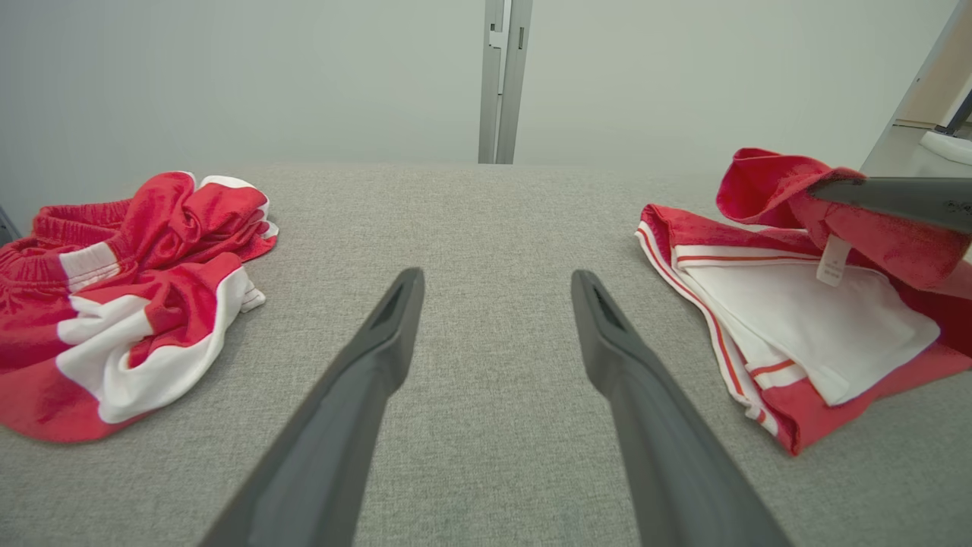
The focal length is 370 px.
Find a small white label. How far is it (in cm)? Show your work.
Location: (832, 262)
Endpoints: (825, 284), (841, 239)
Span in pixels = √((841 - 825)² + (284 - 239)²) = 48 px
Physical span ≈ 3.1 cm
Depth = focal length × physical span / span in pixels = 370 × 3.1 / 48 = 23.9 cm
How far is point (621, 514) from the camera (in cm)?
16.6
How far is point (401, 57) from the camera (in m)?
0.649
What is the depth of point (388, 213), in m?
0.337
